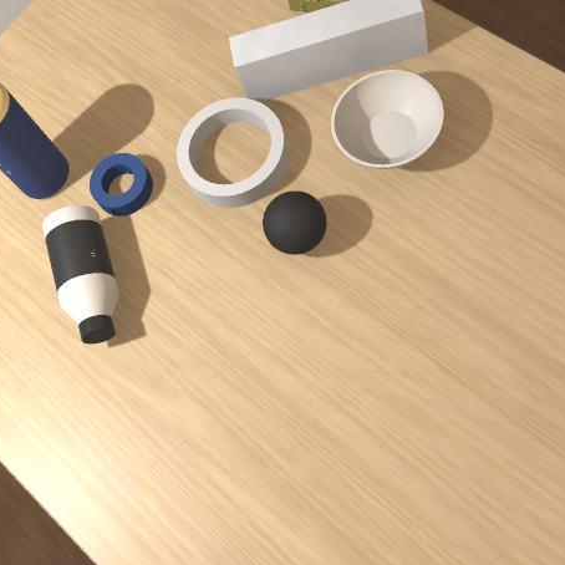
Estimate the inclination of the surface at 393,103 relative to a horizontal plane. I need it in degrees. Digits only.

44

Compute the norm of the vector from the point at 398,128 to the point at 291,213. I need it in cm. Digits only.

13.5

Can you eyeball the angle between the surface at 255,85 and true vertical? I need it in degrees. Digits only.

0

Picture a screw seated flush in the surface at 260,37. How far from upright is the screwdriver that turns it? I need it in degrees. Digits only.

0

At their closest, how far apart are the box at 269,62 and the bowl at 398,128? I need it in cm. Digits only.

2.7

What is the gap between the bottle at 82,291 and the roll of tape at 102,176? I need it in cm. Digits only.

0.9

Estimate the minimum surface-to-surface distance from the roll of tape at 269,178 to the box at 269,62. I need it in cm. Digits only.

0.7

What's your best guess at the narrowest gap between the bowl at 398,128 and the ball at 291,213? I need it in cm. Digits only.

4.3

